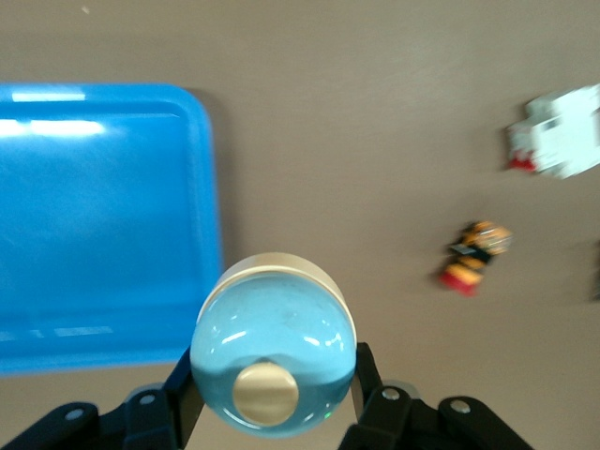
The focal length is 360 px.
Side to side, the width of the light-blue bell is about 6cm.
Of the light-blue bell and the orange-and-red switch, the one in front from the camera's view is the light-blue bell.
